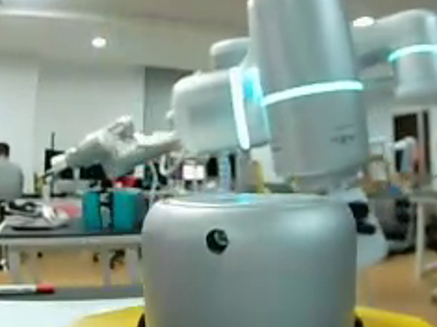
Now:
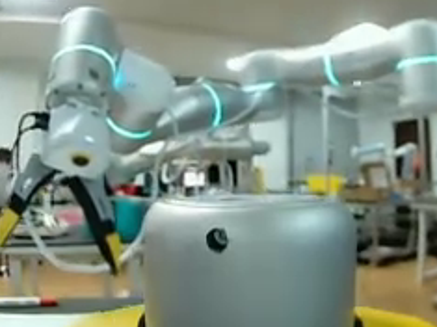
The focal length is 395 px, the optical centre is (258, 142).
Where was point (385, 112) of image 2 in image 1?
[384, 105]
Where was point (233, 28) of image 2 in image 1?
[231, 21]
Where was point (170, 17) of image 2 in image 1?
[169, 11]
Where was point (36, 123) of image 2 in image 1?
moved
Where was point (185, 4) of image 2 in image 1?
out of view
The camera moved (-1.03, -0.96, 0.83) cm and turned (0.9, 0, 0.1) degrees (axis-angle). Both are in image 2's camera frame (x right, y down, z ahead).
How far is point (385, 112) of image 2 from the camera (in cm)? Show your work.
Same point in image 1: (384, 105)
Lens distortion: too large to triangulate
Depth ≈ 552.0 cm
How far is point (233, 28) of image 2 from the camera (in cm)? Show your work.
Same point in image 1: (231, 21)
Lens distortion: too large to triangulate
Depth ≈ 418.7 cm
